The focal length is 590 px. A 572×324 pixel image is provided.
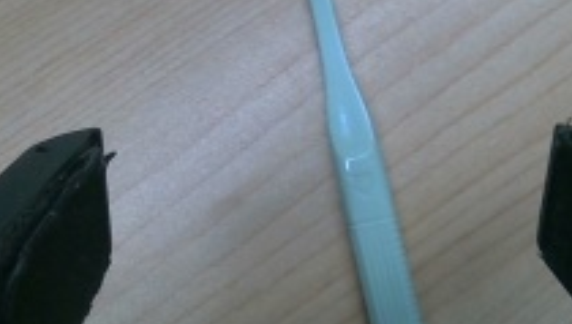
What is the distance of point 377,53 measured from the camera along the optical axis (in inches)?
6.36

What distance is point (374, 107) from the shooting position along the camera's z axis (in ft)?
0.53

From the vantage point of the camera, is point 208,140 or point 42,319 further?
point 208,140

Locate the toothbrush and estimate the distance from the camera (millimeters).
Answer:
(355, 156), 157 millimeters

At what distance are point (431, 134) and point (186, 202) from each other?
0.226ft

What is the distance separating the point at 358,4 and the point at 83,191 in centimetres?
10.4

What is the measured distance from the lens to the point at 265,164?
16.2 centimetres

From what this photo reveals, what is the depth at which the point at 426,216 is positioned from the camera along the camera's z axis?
15.8 centimetres

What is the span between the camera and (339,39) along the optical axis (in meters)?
0.16

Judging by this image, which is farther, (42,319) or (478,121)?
(478,121)

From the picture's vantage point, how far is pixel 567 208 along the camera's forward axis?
93 millimetres

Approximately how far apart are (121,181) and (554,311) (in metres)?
0.12

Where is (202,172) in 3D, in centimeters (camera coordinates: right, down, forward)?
(-2.3, 0.3, 16.3)

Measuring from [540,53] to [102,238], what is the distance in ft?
0.41

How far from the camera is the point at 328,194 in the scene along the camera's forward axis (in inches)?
6.31

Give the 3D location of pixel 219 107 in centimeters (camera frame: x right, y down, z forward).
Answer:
(-1.9, -1.5, 16.4)

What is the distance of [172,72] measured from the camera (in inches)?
6.51

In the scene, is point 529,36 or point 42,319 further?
point 529,36
